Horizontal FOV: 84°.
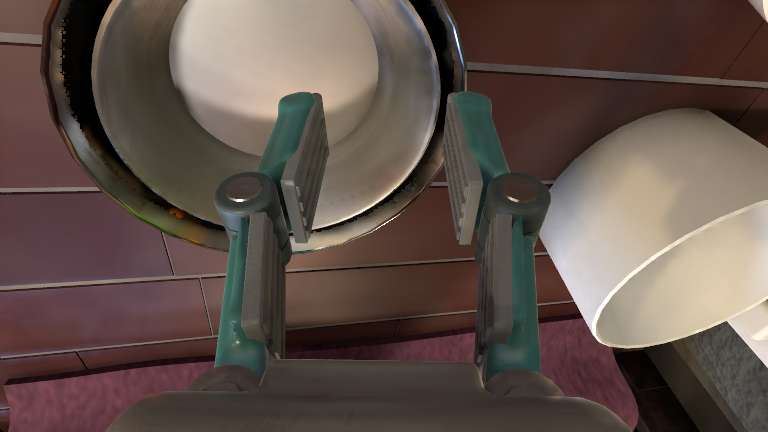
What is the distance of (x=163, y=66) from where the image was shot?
0.207m

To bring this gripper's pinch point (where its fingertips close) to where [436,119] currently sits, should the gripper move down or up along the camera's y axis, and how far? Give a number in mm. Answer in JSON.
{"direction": "up", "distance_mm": 27}

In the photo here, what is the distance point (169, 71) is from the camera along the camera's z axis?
21.1cm

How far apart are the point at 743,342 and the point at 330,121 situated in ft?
1.567

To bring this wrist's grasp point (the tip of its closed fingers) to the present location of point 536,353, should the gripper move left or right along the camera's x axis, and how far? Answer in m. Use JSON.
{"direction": "right", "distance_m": 0.029}

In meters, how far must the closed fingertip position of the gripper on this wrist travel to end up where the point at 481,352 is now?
0.071

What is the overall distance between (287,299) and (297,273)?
38mm

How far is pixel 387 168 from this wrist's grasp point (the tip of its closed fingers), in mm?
107

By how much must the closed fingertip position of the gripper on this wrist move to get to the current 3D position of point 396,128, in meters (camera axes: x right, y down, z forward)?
(0.007, -0.028, 0.102)

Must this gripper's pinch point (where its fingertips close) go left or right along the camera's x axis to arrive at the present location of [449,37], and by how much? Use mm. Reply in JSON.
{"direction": "right", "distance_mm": 28}

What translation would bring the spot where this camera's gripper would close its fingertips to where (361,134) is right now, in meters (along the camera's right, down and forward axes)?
(-0.014, -0.028, 0.121)

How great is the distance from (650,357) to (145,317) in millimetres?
672

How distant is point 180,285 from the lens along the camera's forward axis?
341mm

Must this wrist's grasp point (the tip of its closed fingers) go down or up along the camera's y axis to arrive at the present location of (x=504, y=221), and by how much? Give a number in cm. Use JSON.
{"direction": "down", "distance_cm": 2.2}

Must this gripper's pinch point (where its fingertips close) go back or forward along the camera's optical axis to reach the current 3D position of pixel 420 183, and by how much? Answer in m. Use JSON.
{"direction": "forward", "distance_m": 0.103}

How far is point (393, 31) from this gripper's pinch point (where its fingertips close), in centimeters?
9.5

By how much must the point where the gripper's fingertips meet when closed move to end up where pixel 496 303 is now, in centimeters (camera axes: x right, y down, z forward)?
(2.1, 3.8, -5.4)

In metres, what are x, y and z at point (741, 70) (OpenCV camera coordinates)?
(0.256, -0.104, 0.304)

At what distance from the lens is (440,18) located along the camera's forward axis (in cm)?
17.6

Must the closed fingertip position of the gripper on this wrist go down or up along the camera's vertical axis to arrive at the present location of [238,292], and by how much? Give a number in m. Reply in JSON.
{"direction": "down", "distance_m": 0.036}
